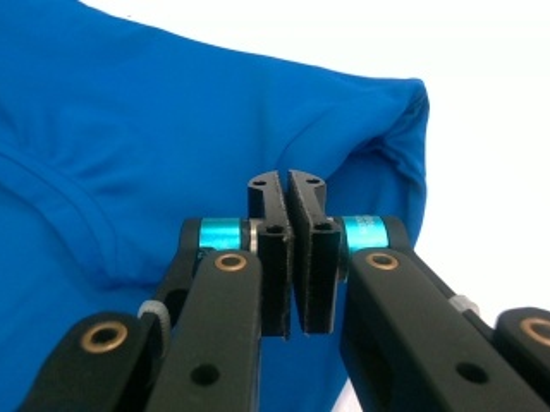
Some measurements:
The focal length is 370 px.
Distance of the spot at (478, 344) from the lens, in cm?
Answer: about 5.4 cm
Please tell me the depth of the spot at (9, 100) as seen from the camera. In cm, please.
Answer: about 20.3 cm
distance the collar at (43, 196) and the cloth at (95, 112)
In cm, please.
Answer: about 5.4 cm
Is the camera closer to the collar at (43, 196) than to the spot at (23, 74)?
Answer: yes
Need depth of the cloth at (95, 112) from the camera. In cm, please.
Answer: about 19.8 cm
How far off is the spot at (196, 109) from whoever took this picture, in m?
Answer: about 0.188 m
